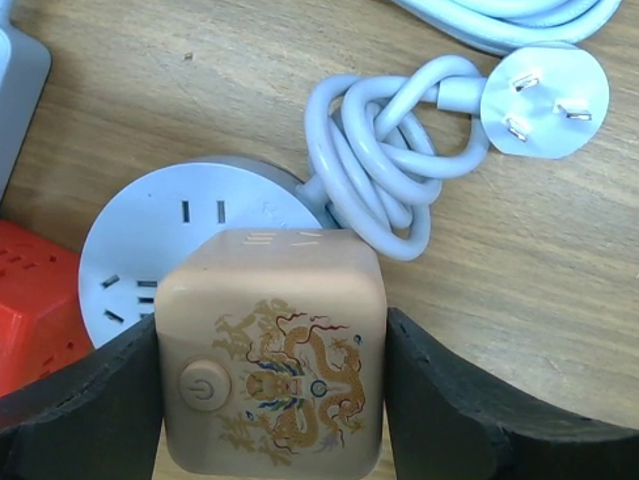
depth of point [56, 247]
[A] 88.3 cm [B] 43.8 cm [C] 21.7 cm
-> C
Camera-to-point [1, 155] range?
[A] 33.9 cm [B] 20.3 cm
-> B
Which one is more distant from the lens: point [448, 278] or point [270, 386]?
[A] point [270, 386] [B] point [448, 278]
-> B
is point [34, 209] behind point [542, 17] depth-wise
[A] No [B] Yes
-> B
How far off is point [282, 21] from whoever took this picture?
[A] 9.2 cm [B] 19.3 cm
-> B
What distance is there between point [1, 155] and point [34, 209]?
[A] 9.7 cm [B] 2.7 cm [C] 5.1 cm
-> B
